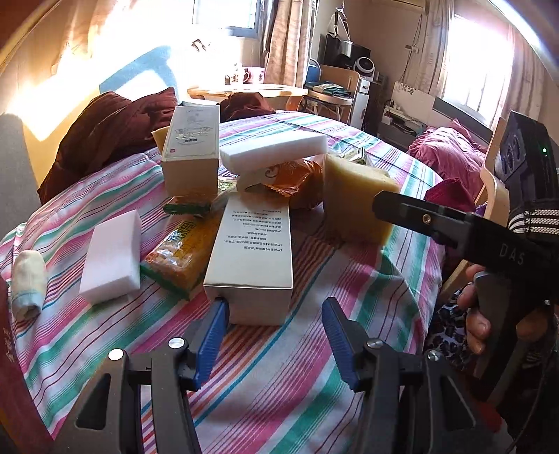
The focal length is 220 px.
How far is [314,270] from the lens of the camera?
180mm

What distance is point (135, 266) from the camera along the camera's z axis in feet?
0.503

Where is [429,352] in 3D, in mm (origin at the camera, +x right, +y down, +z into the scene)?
(62, 44, 62)

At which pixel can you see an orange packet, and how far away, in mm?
[297,181], 184 mm

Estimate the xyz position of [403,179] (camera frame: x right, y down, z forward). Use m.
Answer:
(0.253, -0.128, 0.356)

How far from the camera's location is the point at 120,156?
0.317 metres

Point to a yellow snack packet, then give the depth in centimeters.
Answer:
(181, 254), 16.7 centimeters

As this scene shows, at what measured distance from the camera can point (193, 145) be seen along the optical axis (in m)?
0.164

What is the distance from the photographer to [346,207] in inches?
7.36

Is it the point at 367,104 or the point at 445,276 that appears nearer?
the point at 445,276

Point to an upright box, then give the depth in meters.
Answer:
(190, 153), 0.159 meters

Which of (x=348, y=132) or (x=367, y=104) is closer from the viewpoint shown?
(x=348, y=132)

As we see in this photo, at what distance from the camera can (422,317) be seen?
0.546ft

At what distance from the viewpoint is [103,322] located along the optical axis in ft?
0.419

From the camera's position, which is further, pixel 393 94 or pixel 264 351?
pixel 393 94

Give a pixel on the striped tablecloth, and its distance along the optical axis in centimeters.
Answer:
(279, 391), 11.4 centimeters

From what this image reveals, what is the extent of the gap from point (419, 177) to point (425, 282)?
31.6cm

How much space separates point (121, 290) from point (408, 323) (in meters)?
0.249

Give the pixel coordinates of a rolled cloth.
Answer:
[27,283]

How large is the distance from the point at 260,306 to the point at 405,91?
3.001 m

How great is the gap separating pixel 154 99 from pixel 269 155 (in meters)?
0.335

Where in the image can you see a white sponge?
(112, 258)

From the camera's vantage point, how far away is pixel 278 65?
1.193 meters
